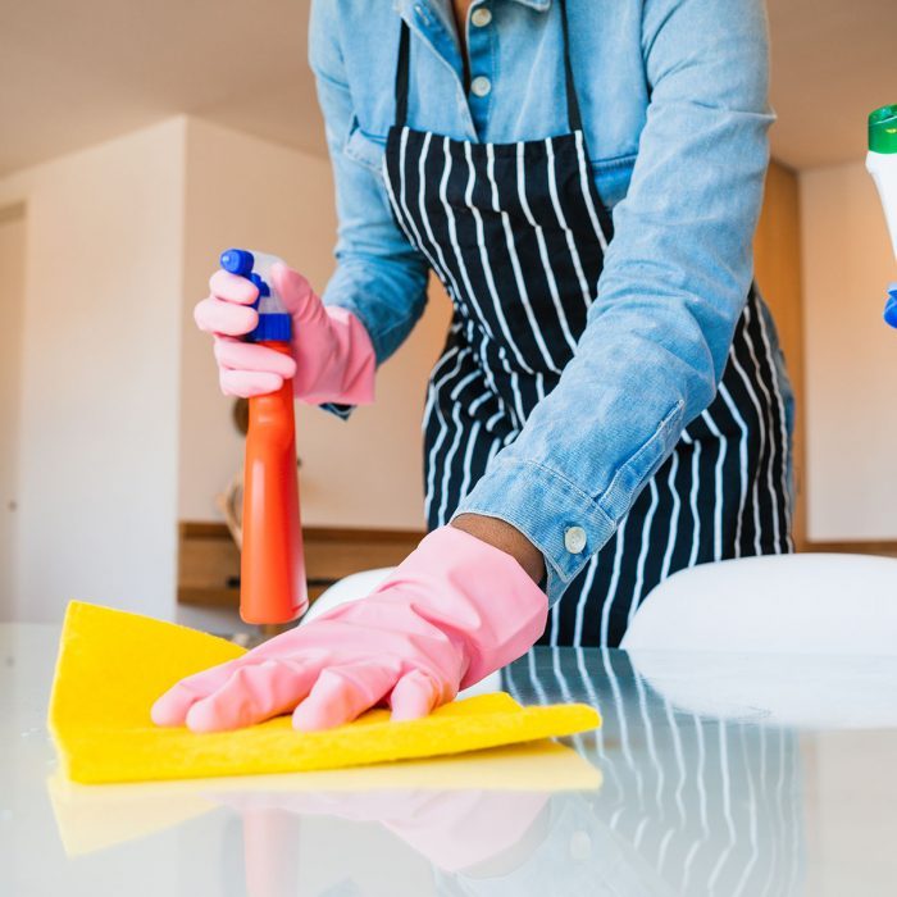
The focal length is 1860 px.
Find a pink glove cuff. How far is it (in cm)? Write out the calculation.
Location: (470, 599)
Edges: (411, 552), (532, 645)
Size in pixels = √((532 - 411)² + (645 - 552)²) = 153 px
True size ≈ 9.4 cm
Distance = focal length × true size / size in pixels = 1860 × 9.4 / 153 = 114.3 cm
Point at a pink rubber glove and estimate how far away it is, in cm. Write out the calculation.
Location: (379, 646)
Edges: (156, 723), (537, 588)
Size in pixels = √((537 - 156)² + (723 - 588)²) = 404 px
True size ≈ 23.5 cm
Distance = focal length × true size / size in pixels = 1860 × 23.5 / 404 = 108.2 cm
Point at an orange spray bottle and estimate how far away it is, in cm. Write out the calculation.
Location: (269, 469)
Edges: (262, 254), (274, 620)
Size in pixels = √((274 - 262)² + (620 - 254)²) = 366 px
True size ≈ 27.5 cm
Distance = focal length × true size / size in pixels = 1860 × 27.5 / 366 = 139.8 cm
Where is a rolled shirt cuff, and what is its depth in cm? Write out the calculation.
Location: (543, 517)
Edges: (487, 473), (592, 554)
Size in pixels = √((592 - 487)² + (554 - 473)²) = 133 px
True size ≈ 8.7 cm
Distance = focal length × true size / size in pixels = 1860 × 8.7 / 133 = 121.7 cm
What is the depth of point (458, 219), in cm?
177.8
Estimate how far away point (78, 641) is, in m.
1.082
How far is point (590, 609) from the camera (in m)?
1.817
